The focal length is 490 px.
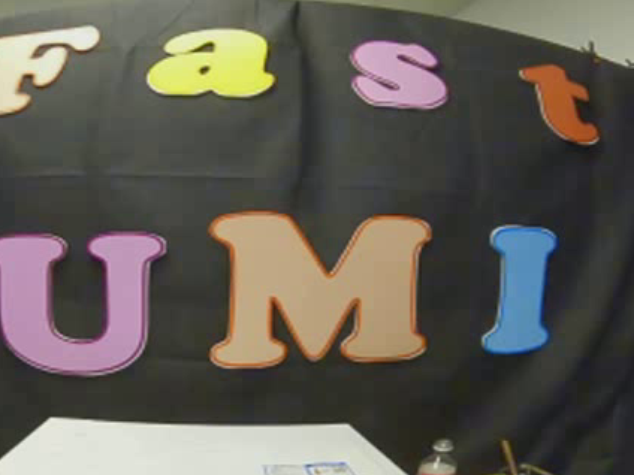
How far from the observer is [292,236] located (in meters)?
0.743

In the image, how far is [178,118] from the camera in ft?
2.414

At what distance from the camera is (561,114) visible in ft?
2.691

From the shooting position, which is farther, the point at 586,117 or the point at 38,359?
the point at 586,117

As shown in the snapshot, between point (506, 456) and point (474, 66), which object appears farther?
point (474, 66)

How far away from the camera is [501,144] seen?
818mm

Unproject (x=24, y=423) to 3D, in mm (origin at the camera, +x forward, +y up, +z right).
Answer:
(616, -337, -473)

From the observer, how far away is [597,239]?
73.8cm

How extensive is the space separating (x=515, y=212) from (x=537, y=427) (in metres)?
0.408

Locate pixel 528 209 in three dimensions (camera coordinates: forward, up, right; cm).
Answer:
(78.3, 6.5, 37.2)

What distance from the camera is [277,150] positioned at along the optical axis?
0.764 meters

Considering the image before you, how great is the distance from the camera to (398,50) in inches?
32.97

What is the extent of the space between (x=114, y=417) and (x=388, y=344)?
1.523 feet

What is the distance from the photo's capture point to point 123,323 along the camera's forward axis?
26.61 inches

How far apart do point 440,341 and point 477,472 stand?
0.267 meters

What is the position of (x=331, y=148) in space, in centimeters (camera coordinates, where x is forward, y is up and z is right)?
(78.2, 16.8, 2.7)

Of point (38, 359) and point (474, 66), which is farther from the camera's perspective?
point (474, 66)

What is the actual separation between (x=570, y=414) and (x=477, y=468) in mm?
188

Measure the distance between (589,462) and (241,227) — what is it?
2.378 ft

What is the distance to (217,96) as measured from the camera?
756mm

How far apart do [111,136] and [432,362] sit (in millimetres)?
676
